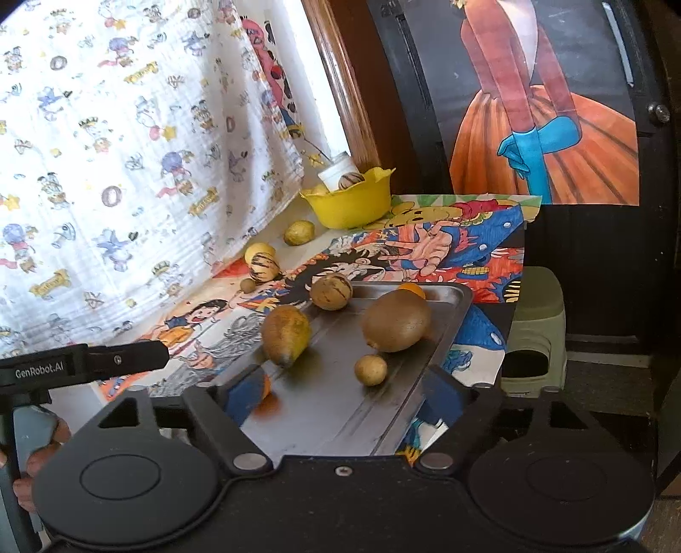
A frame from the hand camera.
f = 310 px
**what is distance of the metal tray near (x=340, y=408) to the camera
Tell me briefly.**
Along the camera's viewing axis, the metal tray near (x=340, y=408) is 24.3 cm out.

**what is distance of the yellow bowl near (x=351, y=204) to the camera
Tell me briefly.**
Along the camera's viewing axis, the yellow bowl near (x=351, y=204) is 61.5 cm out.

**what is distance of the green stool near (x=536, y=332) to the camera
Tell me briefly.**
Along the camera's viewing axis, the green stool near (x=536, y=332) is 67.7 cm out.

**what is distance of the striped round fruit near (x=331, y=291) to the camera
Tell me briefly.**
Along the camera's viewing axis, the striped round fruit near (x=331, y=291) is 37.0 cm out.

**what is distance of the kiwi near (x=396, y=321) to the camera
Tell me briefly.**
Along the camera's viewing axis, the kiwi near (x=396, y=321) is 26.8 cm out.

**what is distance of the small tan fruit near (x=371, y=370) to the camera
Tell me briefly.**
Along the camera's viewing axis, the small tan fruit near (x=371, y=370) is 24.6 cm out.

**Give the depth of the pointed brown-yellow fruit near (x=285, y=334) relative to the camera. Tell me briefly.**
In this image, the depth of the pointed brown-yellow fruit near (x=285, y=334) is roughly 29.8 cm.

